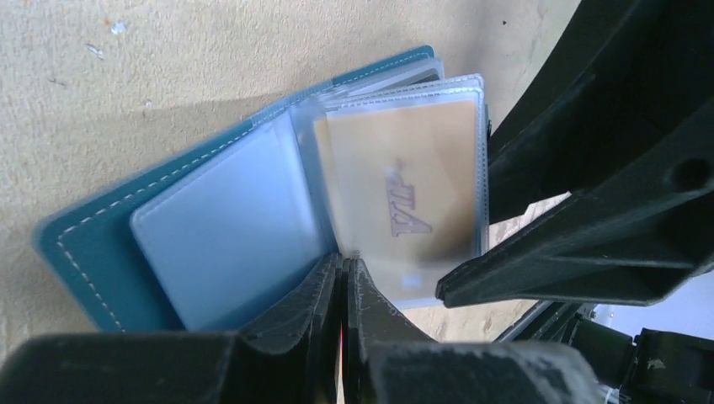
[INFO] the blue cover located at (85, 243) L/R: left
